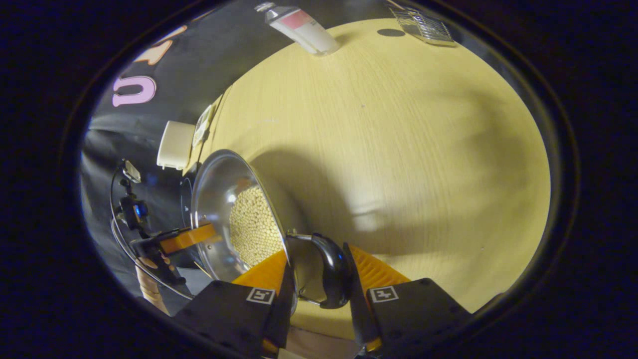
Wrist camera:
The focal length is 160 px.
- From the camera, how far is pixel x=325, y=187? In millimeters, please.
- It's roughly 184 millimeters from the lens.
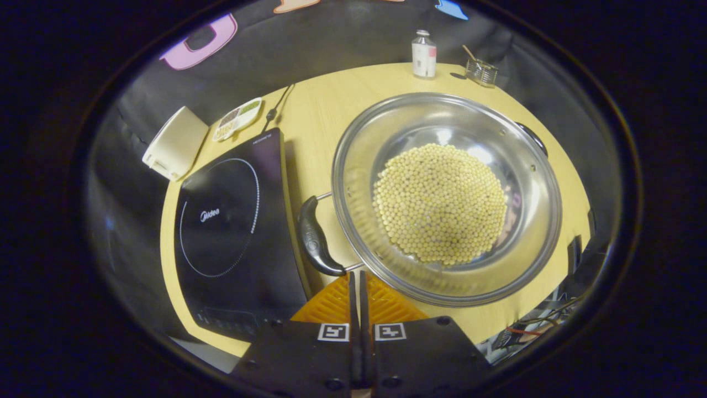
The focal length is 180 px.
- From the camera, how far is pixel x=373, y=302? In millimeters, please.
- It's roughly 96 millimeters from the lens.
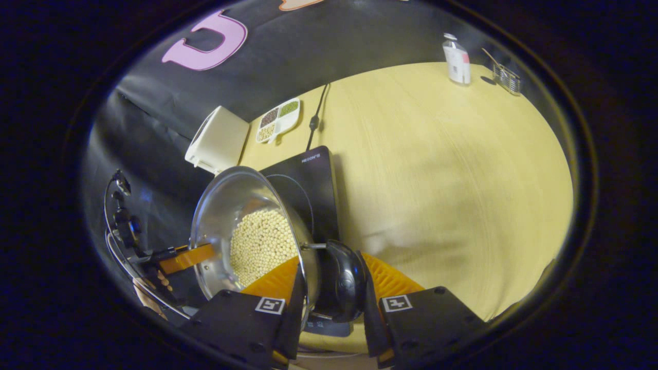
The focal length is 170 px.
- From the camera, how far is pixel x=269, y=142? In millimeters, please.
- It's roughly 391 millimeters from the lens.
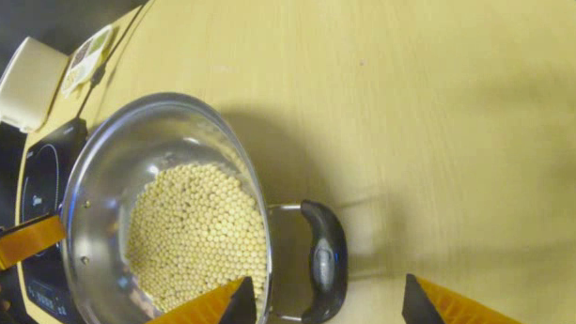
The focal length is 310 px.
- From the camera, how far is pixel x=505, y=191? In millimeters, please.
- It's roughly 176 millimeters from the lens.
